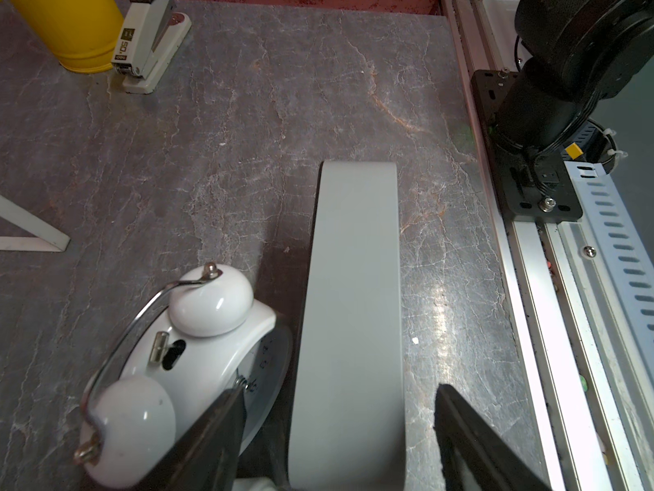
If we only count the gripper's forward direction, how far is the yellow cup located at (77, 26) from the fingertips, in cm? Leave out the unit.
31.0
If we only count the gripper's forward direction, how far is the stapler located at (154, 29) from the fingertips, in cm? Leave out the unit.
33.6
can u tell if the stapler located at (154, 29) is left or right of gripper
left
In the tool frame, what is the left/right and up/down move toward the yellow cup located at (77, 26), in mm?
287 left / 151 up
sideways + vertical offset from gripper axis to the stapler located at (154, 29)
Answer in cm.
21.8 left / 15.3 up
